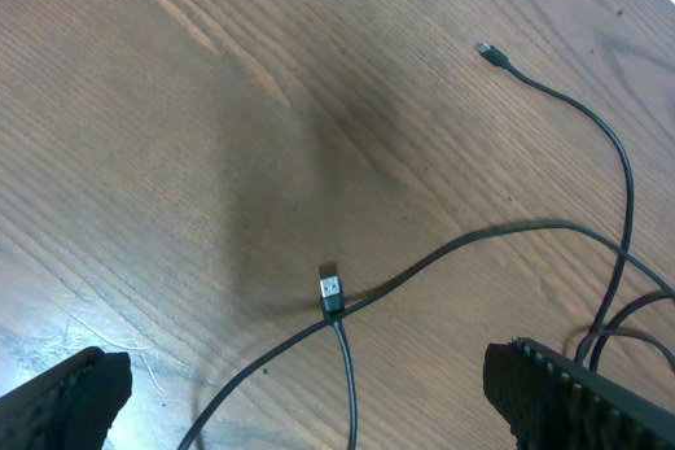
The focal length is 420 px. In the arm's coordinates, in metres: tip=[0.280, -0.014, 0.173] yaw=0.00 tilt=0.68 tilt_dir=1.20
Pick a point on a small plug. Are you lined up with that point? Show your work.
Small plug: at (489, 52)
Where the gripper would land if it went straight down: (224, 315)
Error right in the image ≈ 0.208 m
Error up in the image ≈ 0.215 m
Image right, in the arm's axes = (cos(yaw), sin(yaw)) = (cos(0.00), sin(0.00)) = (1.000, 0.000)
Image up, in the arm's axes = (-sin(yaw), cos(yaw)) = (0.000, 1.000)
Move = error right × image right + error up × image up = 0.208 × (1.000, 0.000) + 0.215 × (0.000, 1.000) = (0.208, 0.215) m
New position = tip + move = (0.280, -0.014) + (0.208, 0.215) = (0.488, 0.201) m
Distance to move = √(0.208² + 0.215²) = 0.299 m
Lined up (within 0.02 m)? 0.299 ≥ 0.02, so no
